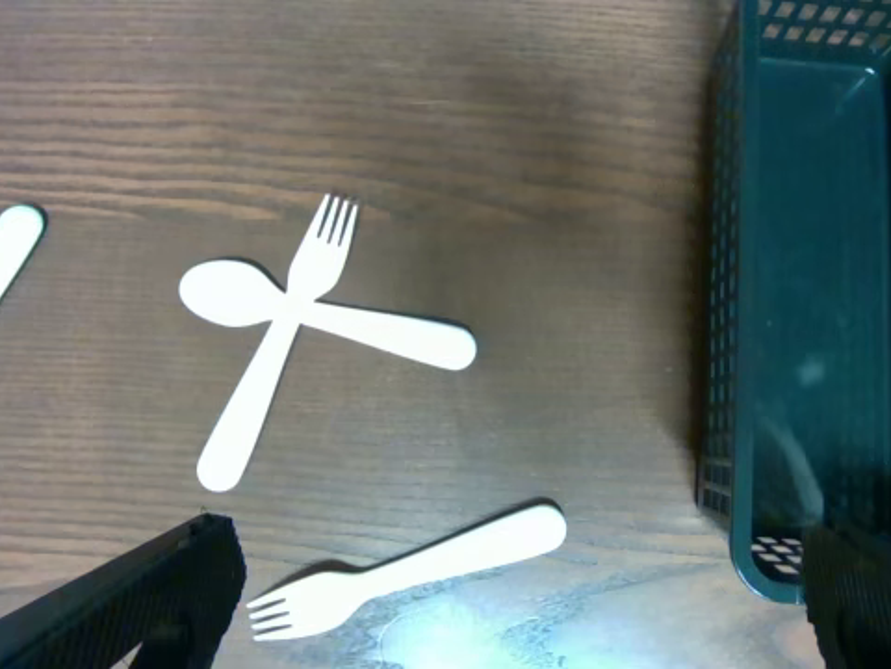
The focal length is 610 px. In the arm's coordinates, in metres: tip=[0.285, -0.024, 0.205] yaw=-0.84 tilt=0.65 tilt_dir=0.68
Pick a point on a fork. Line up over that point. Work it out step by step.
Fork: at (309, 606)
Where the gripper would land: (493, 482)
Offset right in the image ≈ -0.088 m
Offset up in the image ≈ -0.061 m
Image right, in the arm's axes = (cos(yaw), sin(yaw)) = (cos(-0.84), sin(-0.84)) = (0.667, -0.745)
Image up, in the arm's axes = (-sin(yaw), cos(yaw)) = (0.745, 0.667)
Move = offset right · image right + offset up · image up = -0.088 · (0.667, -0.745) + (-0.061) · (0.745, 0.667) = (-0.104, 0.025) m
Target = tip + move = (0.285, -0.024) + (-0.104, 0.025) = (0.181, 0.001) m
Distance to move = √((-0.104)² + 0.025²) = 0.107 m
Lined up before moving (within 0.02 m)? 0.107 ≥ 0.02, so no
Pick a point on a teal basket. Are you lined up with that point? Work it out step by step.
Teal basket: at (882, 420)
Where the gripper would land: (493, 482)
Offset right in the image ≈ 0.205 m
Offset up in the image ≈ 0.034 m
Image right, in the arm's axes = (cos(yaw), sin(yaw)) = (cos(-0.84), sin(-0.84)) = (0.667, -0.745)
Image up, in the arm's axes = (-sin(yaw), cos(yaw)) = (0.745, 0.667)
Move = offset right · image right + offset up · image up = 0.205 · (0.667, -0.745) + 0.034 · (0.745, 0.667) = (0.162, -0.130) m
Target = tip + move = (0.285, -0.024) + (0.162, -0.130) = (0.447, -0.154) m
Distance to move = √(0.162² + (-0.130)²) = 0.208 m
Lined up (within 0.02 m)? 0.208 ≥ 0.02, so no
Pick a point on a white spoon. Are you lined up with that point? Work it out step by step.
White spoon: at (231, 294)
Where the gripper would land: (493, 482)
Offset right in the image ≈ -0.140 m
Offset up in the image ≈ 0.095 m
Image right, in the arm's axes = (cos(yaw), sin(yaw)) = (cos(-0.84), sin(-0.84)) = (0.667, -0.745)
Image up, in the arm's axes = (-sin(yaw), cos(yaw)) = (0.745, 0.667)
Move = offset right · image right + offset up · image up = -0.140 · (0.667, -0.745) + 0.095 · (0.745, 0.667) = (-0.023, 0.168) m
Target = tip + move = (0.285, -0.024) + (-0.023, 0.168) = (0.262, 0.144) m
Distance to move = √((-0.023)² + 0.168²) = 0.170 m
Lined up (within 0.02 m)? 0.170 ≥ 0.02, so no
